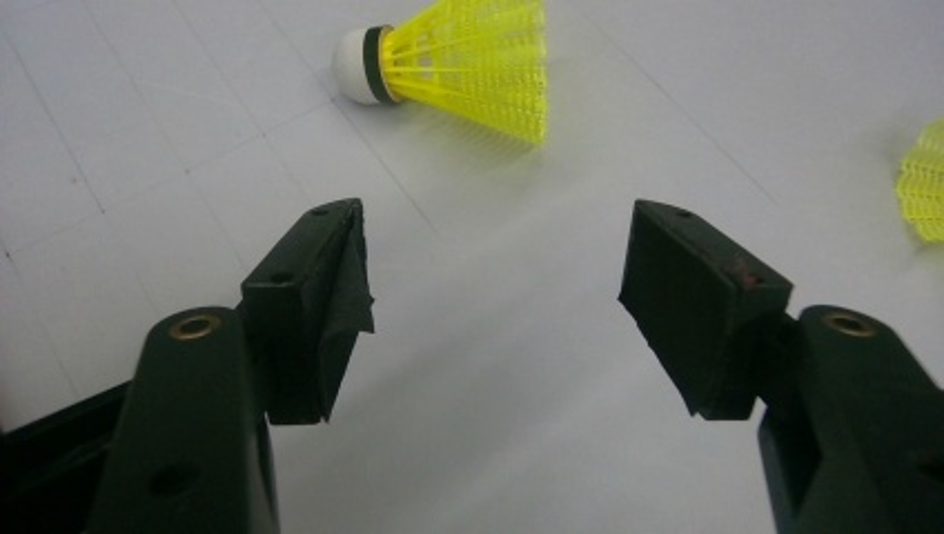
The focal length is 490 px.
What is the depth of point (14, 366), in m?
0.146
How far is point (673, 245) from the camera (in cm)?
9.1
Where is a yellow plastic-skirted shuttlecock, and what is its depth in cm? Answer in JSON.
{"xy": [918, 190], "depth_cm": 19.8}
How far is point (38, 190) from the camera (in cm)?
16.7
